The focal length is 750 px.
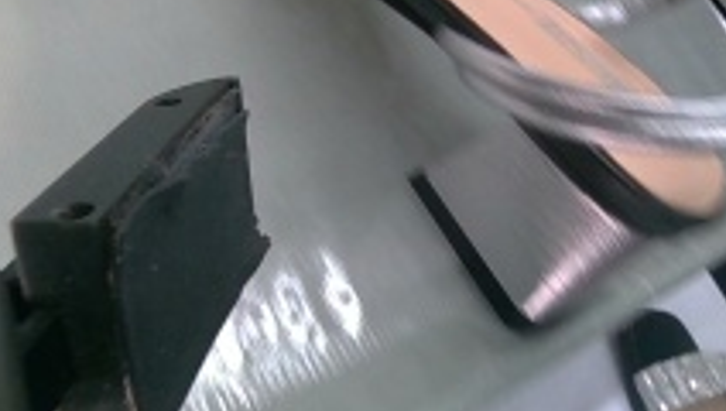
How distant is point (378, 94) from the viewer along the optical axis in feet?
0.668

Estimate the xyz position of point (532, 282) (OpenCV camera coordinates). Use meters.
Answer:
(0.041, 0.018, 0.177)

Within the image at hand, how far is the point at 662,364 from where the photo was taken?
483mm

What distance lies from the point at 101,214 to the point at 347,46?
0.474 ft

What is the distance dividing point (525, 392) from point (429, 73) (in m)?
0.277

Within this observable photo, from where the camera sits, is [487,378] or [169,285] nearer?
[169,285]

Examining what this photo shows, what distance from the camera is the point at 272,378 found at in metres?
0.150

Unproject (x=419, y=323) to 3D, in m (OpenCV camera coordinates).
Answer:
(0.013, 0.026, 0.171)

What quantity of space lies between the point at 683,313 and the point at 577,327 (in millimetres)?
425

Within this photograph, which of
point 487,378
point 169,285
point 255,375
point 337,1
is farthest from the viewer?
point 337,1

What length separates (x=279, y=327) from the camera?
0.157 meters

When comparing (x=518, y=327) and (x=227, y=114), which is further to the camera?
(x=518, y=327)

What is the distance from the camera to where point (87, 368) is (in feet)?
0.256

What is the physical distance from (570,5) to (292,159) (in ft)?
0.607

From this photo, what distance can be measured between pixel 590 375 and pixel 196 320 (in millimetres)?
428

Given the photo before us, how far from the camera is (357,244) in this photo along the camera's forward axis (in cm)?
17.5

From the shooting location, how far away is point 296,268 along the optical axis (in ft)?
0.542

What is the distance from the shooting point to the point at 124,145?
0.085 metres

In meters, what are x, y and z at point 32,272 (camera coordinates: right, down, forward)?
(-0.030, 0.006, 0.074)

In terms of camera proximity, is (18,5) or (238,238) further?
(18,5)

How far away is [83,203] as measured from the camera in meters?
0.074

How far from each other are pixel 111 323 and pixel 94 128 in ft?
0.319

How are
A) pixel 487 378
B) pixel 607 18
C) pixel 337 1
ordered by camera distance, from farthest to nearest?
pixel 607 18 → pixel 337 1 → pixel 487 378
